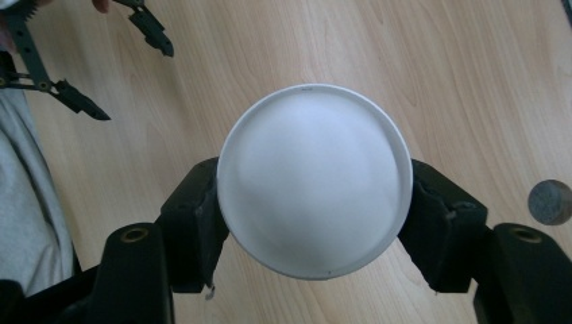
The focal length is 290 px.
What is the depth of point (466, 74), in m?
0.320
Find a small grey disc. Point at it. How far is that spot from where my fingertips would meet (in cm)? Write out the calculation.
Where the fingertips would meet: pixel (308, 178), depth ≈ 11.2 cm
Small grey disc: pixel (549, 201), depth ≈ 31.7 cm
Forward = object depth − fingertip depth = 31.7 − 11.2 = 20.5 cm
Right of the fingertips ≈ 27.9 cm
Down from the fingertips ≈ 3.7 cm
Total distance = √(forward² + right² + down²) = √(20.5² + 27.9² + 3.7²) = 34.8 cm
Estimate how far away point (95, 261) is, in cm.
33.2
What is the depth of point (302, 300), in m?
0.321
